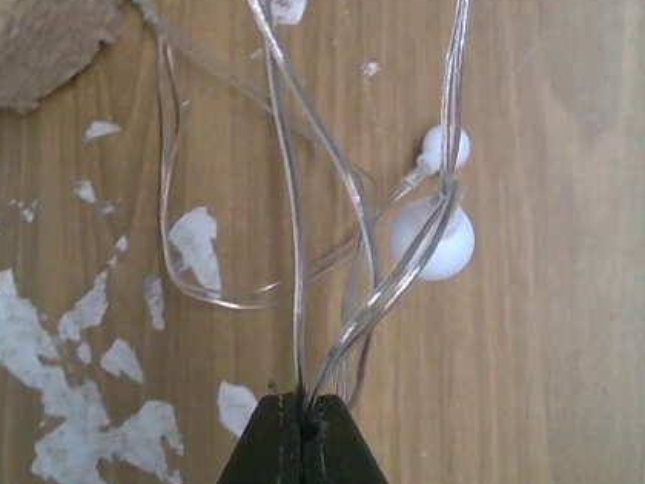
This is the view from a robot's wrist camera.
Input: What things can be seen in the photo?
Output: Clear wires, two round bulbs, a gripper, a wood-grain surface with pale patches, and a rough brown object
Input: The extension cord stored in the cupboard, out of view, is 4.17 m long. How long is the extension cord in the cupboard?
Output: The extension cord in the cupboard is 4.17 m long.
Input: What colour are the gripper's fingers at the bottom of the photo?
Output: Black
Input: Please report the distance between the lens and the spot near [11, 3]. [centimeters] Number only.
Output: 16.0
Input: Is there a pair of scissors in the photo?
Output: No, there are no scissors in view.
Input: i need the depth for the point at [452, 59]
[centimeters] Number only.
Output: 20.6
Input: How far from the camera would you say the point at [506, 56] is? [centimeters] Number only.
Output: 20.4
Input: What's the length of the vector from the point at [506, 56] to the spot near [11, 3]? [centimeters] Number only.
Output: 15.5
